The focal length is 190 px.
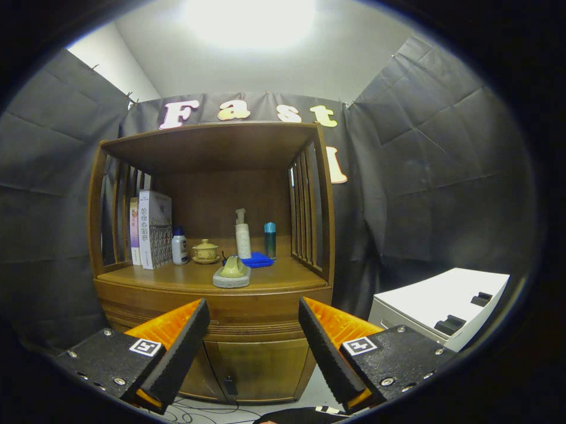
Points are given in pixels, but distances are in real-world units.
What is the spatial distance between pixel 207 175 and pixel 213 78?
7.030 feet

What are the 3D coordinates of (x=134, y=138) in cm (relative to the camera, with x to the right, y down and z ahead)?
(-34.8, -21.6, 33.4)

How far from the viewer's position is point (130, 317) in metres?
0.267

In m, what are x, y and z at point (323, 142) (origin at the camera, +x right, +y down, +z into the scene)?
(0.091, -0.171, 0.386)

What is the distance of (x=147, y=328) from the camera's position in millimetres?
73

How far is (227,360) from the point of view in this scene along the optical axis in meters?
0.294

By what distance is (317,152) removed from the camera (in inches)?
15.99

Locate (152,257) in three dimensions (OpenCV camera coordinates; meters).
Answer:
(-0.353, 0.142, 0.431)

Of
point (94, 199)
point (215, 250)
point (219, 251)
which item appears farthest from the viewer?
point (219, 251)

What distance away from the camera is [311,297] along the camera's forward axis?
337 mm

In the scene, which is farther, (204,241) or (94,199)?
(204,241)

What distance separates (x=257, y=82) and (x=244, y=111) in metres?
0.994

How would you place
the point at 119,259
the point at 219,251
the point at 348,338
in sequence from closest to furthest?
the point at 348,338
the point at 119,259
the point at 219,251

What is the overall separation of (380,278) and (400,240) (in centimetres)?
29.3

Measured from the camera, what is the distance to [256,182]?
71.6cm

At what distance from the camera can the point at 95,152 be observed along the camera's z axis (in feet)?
0.937

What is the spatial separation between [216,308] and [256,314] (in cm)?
7.8

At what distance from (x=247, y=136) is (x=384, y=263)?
100.1 cm

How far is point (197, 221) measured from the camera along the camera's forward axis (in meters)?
0.660

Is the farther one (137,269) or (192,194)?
(192,194)

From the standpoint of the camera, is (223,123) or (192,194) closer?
(223,123)

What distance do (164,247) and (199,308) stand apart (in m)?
0.502

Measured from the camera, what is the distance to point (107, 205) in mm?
777
